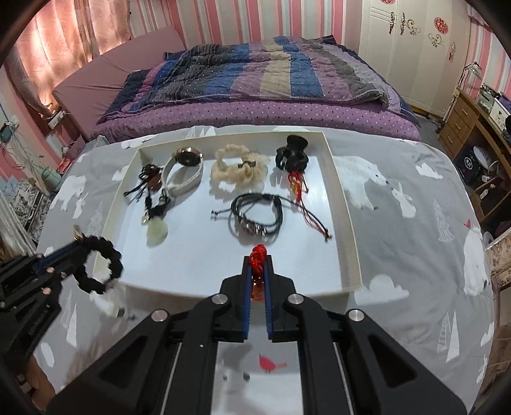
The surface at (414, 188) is 0.0 in above the tabletop.
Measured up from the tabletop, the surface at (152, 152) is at 0.7 in.
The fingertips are 3.6 in off the tabletop.
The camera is 8.7 in above the tabletop.
